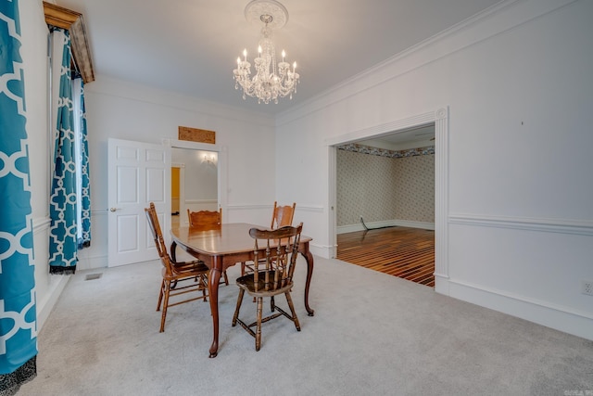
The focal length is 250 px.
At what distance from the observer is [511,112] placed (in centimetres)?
240

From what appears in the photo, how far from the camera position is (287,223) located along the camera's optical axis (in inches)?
127

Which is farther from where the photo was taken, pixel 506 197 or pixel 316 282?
pixel 316 282

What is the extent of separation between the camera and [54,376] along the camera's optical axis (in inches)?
61.6

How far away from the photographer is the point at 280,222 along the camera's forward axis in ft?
11.1

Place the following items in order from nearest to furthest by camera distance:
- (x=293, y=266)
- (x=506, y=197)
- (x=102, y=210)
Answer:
(x=293, y=266) < (x=506, y=197) < (x=102, y=210)

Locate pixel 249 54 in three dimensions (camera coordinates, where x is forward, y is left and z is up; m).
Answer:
(3.25, 0.61, 1.87)

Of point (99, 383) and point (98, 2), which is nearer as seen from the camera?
point (99, 383)

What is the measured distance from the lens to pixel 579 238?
2.07 metres

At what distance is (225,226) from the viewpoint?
10.3 feet

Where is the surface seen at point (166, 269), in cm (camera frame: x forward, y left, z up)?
(223, 117, -64)

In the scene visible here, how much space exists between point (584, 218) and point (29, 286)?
12.2 feet

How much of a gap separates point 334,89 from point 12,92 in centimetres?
396

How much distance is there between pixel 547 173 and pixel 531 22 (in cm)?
140

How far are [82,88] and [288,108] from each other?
3.37 meters

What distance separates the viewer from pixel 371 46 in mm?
3096

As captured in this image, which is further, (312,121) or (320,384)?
(312,121)

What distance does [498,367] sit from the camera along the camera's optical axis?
5.41 feet

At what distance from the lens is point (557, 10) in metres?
2.15

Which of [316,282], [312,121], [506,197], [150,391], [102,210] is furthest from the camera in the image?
[312,121]

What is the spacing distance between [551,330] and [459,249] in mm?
928

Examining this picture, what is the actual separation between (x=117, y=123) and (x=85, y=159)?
0.89m

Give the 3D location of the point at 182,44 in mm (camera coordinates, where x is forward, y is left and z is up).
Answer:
(3053, 1392, 1875)
